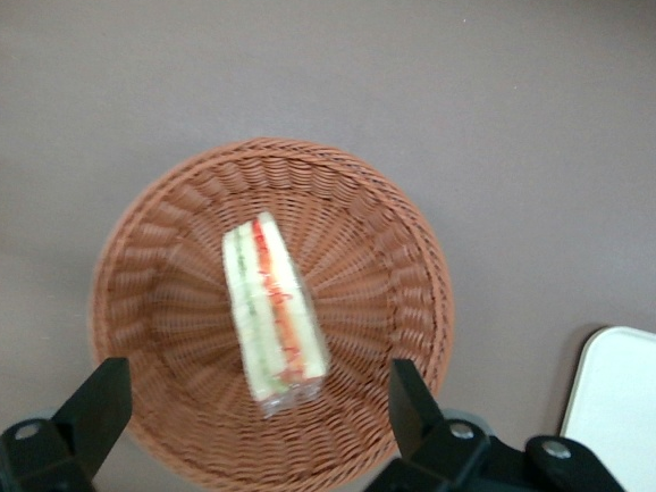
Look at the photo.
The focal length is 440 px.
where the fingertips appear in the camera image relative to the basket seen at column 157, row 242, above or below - Below.
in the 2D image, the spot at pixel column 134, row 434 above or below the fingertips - Below.
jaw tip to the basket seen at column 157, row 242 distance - 238 mm.
